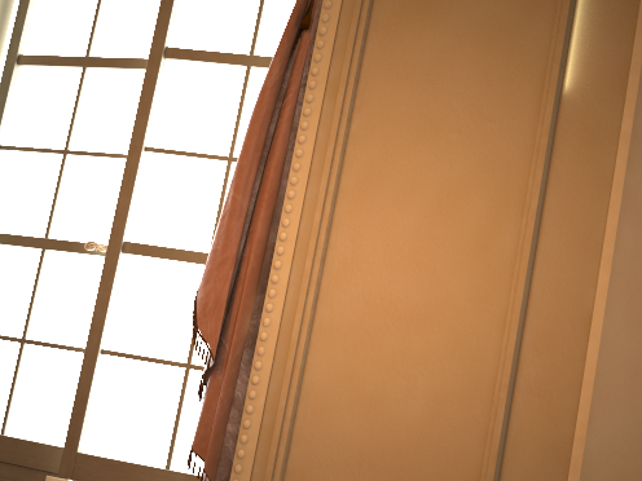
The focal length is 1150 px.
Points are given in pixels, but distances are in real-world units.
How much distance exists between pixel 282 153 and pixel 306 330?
508 millimetres

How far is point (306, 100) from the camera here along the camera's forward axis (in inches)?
124

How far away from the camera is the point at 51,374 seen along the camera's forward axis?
3.62m

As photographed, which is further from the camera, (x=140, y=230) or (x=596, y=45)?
(x=140, y=230)

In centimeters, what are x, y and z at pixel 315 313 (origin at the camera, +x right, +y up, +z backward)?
(-1, -19, -294)

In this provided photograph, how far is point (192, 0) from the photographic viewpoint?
142 inches

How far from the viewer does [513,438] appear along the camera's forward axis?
242cm

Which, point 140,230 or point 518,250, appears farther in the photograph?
point 140,230

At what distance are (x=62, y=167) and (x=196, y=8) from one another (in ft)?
2.26

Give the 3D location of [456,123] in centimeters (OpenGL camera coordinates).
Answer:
(33, 28, -279)

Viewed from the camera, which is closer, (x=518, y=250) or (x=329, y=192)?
(x=518, y=250)

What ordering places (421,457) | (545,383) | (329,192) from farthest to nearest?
(329,192), (421,457), (545,383)

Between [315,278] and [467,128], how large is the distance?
0.55m

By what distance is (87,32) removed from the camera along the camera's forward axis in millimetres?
3886

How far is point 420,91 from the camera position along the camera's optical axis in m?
2.90

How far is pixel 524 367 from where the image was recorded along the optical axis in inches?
96.4

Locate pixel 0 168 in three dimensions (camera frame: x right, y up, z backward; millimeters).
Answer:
(-1074, 240, -3907)

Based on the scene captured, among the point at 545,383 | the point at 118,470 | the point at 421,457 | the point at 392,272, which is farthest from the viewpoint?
the point at 118,470

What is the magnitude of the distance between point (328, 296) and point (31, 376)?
3.97 ft

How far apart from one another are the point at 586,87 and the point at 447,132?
0.41 meters

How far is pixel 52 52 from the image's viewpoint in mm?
3930

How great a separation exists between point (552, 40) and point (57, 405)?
6.30ft

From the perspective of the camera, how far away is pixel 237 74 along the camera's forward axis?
138 inches
